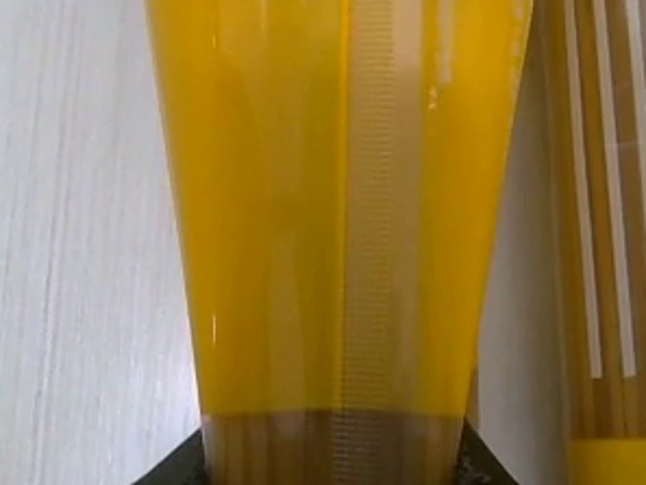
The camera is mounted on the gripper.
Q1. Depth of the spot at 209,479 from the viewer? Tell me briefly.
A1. Somewhere near 10.9cm.

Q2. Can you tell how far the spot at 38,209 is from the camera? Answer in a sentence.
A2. The camera is 18.6cm from the spot at 38,209.

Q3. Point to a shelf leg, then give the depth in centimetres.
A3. The camera can't see the shelf leg from here.

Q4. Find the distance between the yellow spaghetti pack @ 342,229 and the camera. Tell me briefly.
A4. About 10.8cm from the camera.

